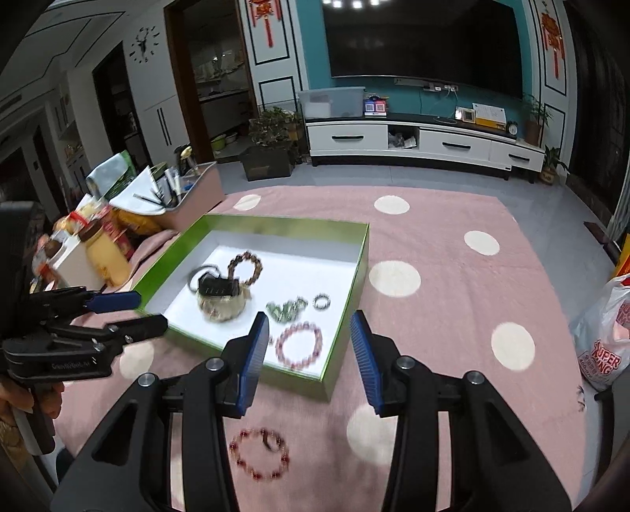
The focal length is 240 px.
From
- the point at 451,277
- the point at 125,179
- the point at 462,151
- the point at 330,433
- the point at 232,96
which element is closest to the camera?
the point at 330,433

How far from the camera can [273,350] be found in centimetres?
25.8

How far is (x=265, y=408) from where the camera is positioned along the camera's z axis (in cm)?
20.7

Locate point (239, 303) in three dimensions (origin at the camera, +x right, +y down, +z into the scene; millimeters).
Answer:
(-93, 61, 298)

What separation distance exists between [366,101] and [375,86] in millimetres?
255

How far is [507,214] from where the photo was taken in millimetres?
396

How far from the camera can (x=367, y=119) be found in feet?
4.953

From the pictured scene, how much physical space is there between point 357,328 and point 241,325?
0.220 m

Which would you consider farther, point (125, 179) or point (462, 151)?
point (462, 151)

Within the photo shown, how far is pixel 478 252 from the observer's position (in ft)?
1.084

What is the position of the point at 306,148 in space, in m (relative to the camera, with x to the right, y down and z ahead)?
(-0.048, -0.911, 1.930)

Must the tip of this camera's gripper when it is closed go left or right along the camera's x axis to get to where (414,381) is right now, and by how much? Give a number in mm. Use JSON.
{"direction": "right", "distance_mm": 33}

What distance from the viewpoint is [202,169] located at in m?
0.559

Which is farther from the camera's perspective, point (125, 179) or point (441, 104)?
point (441, 104)

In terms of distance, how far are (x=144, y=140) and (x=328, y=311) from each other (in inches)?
132.03

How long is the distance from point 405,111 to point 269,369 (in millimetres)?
2120

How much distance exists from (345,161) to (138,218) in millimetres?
1662

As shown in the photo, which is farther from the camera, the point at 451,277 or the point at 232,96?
the point at 232,96

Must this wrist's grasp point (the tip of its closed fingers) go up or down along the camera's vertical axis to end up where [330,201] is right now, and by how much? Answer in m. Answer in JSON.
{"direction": "up", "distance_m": 0.151}

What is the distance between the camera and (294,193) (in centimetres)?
54.1

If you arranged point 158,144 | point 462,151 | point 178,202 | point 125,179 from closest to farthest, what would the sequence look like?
1. point 178,202
2. point 125,179
3. point 462,151
4. point 158,144

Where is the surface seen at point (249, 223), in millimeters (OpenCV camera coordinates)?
(-96, -50, 364)

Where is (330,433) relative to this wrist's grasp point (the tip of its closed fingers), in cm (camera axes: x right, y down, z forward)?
(1.6, 12.9, 5.3)

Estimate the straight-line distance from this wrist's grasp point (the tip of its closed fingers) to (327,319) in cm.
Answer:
16.1

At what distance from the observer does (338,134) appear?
64.25 inches

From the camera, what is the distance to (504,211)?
40.6 cm

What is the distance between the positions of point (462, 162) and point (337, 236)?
5.783 feet
